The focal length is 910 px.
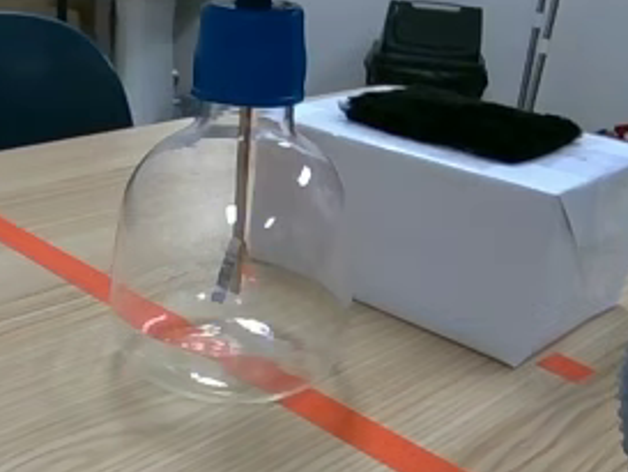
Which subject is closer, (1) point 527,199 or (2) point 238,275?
(2) point 238,275

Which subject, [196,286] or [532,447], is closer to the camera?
[196,286]

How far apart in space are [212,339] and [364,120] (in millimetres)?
156

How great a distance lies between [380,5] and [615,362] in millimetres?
2303

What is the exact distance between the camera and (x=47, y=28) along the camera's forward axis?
0.689 m

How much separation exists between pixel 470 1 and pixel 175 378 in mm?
2433

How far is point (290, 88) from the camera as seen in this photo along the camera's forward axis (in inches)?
12.53

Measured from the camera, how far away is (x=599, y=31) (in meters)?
2.656

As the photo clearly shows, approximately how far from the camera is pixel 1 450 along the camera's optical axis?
287 millimetres

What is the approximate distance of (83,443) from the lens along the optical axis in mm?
299

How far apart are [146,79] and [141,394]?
2.153 metres

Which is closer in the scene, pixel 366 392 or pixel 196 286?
pixel 196 286

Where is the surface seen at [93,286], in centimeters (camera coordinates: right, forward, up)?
(-10.3, 41.7, -2.3)

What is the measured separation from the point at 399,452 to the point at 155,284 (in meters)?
0.105

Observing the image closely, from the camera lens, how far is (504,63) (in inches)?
105.11

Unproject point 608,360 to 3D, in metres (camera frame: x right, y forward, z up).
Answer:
(0.127, 0.414, -0.055)

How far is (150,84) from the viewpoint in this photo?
2414mm

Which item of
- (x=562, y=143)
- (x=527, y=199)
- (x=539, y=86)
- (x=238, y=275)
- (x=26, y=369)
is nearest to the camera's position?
(x=238, y=275)

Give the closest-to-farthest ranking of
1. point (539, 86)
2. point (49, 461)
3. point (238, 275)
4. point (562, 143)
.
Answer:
point (49, 461) < point (238, 275) < point (562, 143) < point (539, 86)

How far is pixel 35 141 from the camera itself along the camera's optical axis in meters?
0.671

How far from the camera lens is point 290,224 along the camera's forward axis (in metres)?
0.317

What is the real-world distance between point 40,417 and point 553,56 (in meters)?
2.538

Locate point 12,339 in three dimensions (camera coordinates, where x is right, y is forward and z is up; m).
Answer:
(-0.124, 0.359, -0.042)
